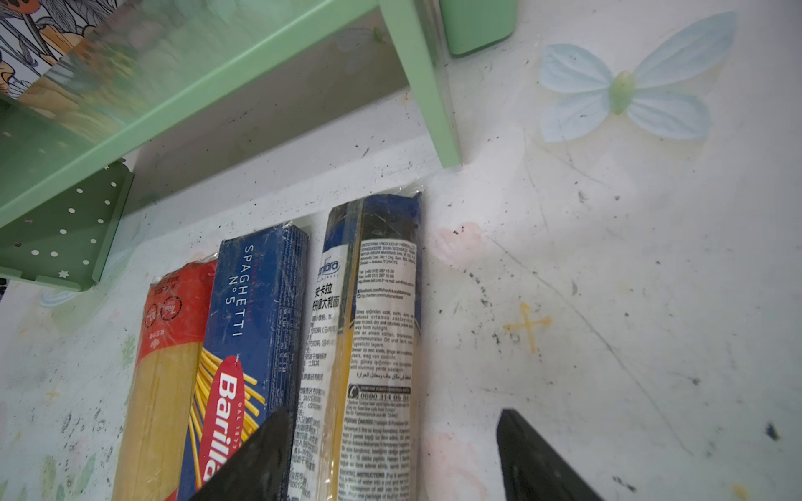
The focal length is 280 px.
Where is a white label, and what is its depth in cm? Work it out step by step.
Location: (377, 441)
Opposite edges: (349, 369), (412, 370)
Size in the image = sqrt((412 - 349)**2 + (370 - 369)**2) = 63 px
True size ~ 3.5 cm
Depth = focal length * true size / size in the image = 280 * 3.5 / 63 = 15.6 cm
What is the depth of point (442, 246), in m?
0.194
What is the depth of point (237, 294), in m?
0.213
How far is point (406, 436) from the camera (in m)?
0.147
